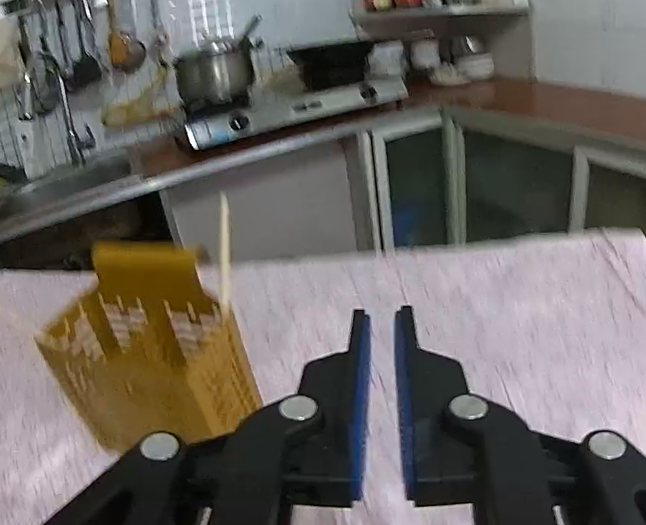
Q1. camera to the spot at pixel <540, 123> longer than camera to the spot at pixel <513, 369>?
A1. Yes

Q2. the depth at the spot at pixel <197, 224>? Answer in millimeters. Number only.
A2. 1178

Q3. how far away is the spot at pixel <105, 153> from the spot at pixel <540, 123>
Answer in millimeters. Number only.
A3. 1365

